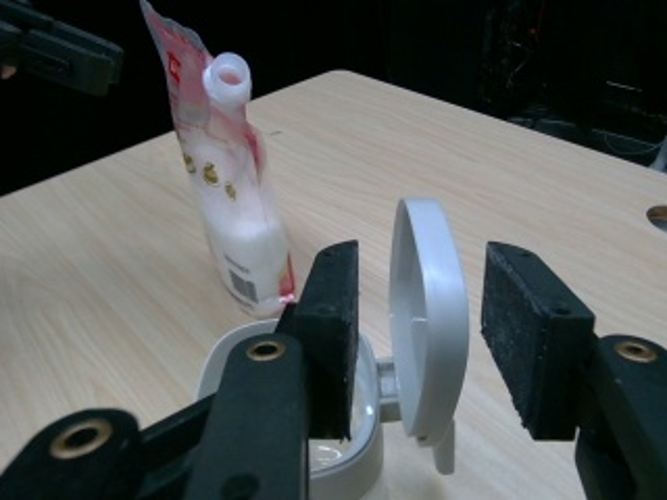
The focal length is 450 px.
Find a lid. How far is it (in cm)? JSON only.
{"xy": [428, 290], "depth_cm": 12.6}
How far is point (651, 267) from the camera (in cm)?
38.2
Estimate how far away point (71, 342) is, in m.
0.332
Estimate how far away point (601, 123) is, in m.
1.738
